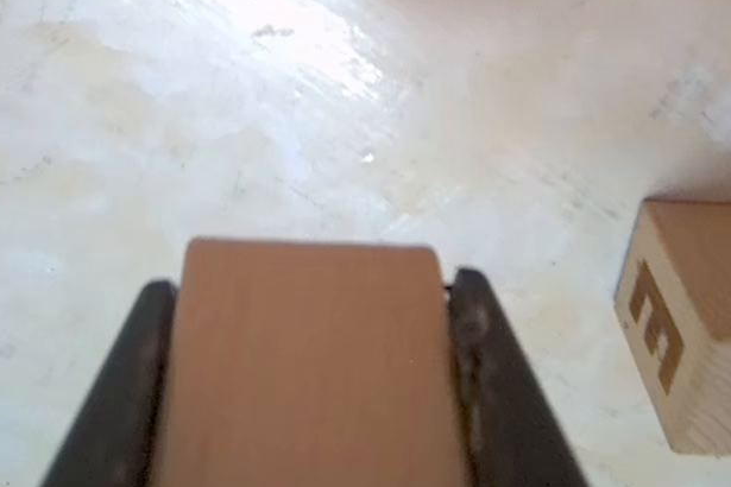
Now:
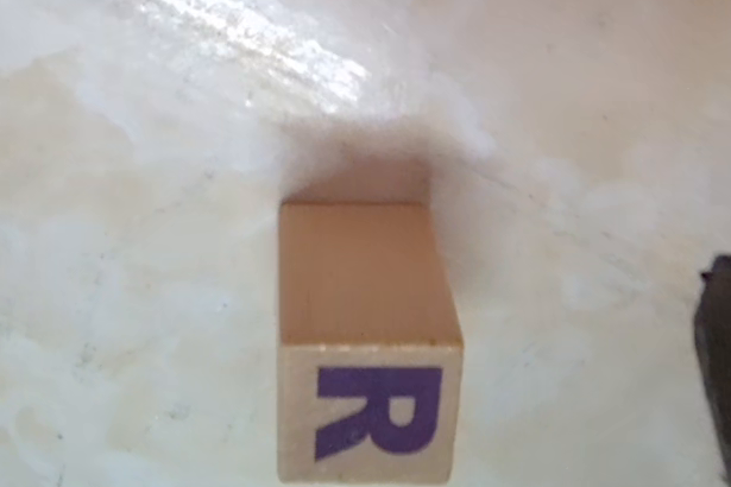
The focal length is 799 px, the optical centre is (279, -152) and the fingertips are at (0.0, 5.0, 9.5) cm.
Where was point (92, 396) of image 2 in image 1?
out of view
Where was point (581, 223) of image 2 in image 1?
[382, 246]
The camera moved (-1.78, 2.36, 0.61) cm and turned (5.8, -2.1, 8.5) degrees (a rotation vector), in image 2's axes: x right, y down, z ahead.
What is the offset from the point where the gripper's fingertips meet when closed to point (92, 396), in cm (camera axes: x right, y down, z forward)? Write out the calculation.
Same point in image 1: out of view, so can't triangulate
Depth by eye ≈ 16.5 cm
Right of the camera ≈ -3.9 cm
Down from the camera ≈ 10.6 cm
From the fingertips = (right, down, depth) − fingertips = (-3.9, 10.6, 16.5) − (0.0, 5.0, 9.5) = (-3.9, 5.6, 7.0) cm
Between the fingers? no
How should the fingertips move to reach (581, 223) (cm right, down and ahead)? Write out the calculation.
Same point in image 1: (382, 246)
Lens distortion: small
Corrected for the turn = (382, 246) rotated by (-5.8, 2.1, -8.5) degrees = (487, 332)
Disparity in y = 332 − 223 = 109 px
Pixels from centre = 332 − (-152) = 484 px
Depth = (focal length × move down − pixels from centre × move ahead) / disparity = (799 × 2.36 − 484 × 0.61) / 109 = (1885.64 − 295.24) / 109 = 1590.4 / 109 = 14.6 cm
Right of the camera ≈ 5.6 cm
Down from the camera ≈ 6.5 cm
From the fingertips = (right, down, depth) − fingertips = (5.6, 6.5, 14.6) − (0.0, 5.0, 9.5) = (5.6, 1.5, 5.1) cm
Between the fingers? no
